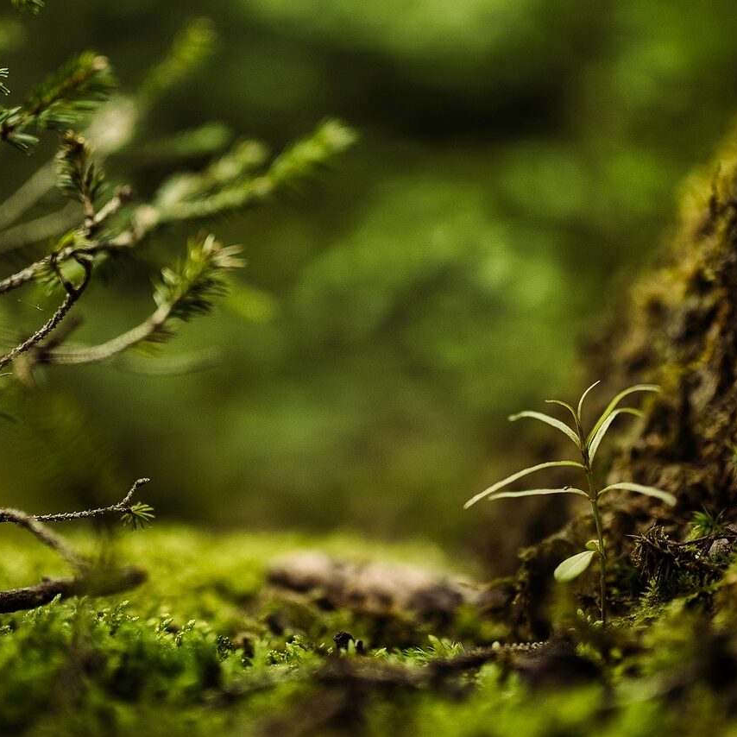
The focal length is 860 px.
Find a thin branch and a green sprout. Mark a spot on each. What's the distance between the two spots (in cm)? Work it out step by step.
Thin branch: at (43, 594), depth ≈ 29.7 cm
Green sprout: at (587, 477), depth ≈ 28.8 cm
Offset across the image ≈ 19.0 cm
Depth offset = 29.7 − 28.8 = 0.9 cm
Total distance = √(offset across the image² + depth offset²) = √(19.0² + 0.9²) = 19.0 cm
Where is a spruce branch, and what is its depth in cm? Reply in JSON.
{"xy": [171, 302], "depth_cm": 31.0}
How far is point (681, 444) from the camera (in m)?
0.351
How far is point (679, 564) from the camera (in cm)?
28.7
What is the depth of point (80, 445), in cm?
24.2
